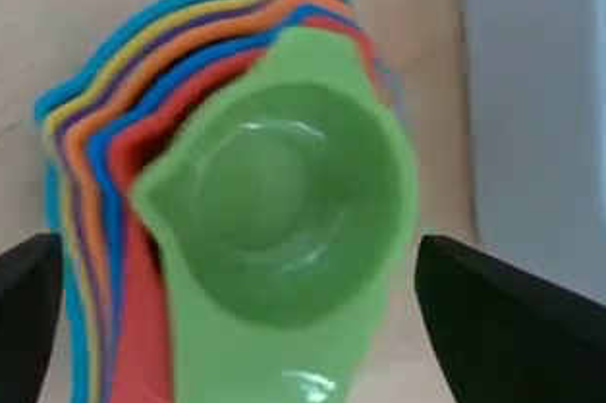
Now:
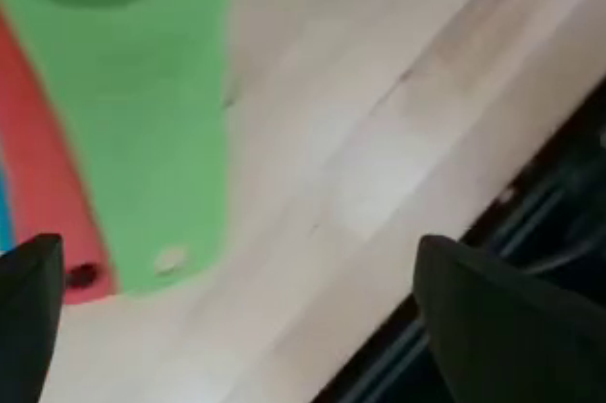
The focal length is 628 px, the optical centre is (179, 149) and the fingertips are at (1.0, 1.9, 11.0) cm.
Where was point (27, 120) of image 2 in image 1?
out of view
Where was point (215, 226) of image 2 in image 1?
out of view
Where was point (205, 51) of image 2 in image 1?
[334, 392]
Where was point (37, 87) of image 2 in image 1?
[168, 376]
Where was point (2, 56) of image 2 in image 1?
[148, 336]
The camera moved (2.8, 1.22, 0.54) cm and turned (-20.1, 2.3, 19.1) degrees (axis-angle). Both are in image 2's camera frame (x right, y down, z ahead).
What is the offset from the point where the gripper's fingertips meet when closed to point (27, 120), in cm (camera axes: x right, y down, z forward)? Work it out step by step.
Same point in image 1: out of view, so can't triangulate
Depth by eye: about 12.7 cm
Right of the camera = (x - centre x) * depth / focal length = (27 - 179) * 12.7 / 628 = -3.1 cm
Down from the camera = (y - centre y) * depth / focal length = (120 - 149) * 12.7 / 628 = -0.6 cm
From the fingertips = (right, down, depth) - fingertips = (-3.1, -0.6, 12.7) - (1.0, 1.9, 11.0) = (-4.1, -2.5, 1.7) cm
Between the fingers? no
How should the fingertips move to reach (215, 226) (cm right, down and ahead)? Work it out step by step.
Same point in image 1: out of view, so can't triangulate
Depth by eye: about 16.1 cm
Right of the camera = (x - centre x) * depth / focal length = (215 - 179) * 16.1 / 628 = 0.9 cm
Down from the camera = (y - centre y) * depth / focal length = (226 - 149) * 16.1 / 628 = 2.0 cm
From the fingertips = (right, down, depth) - fingertips = (0.9, 2.0, 16.1) - (1.0, 1.9, 11.0) = (-0.1, 0.1, 5.1) cm
Between the fingers? no
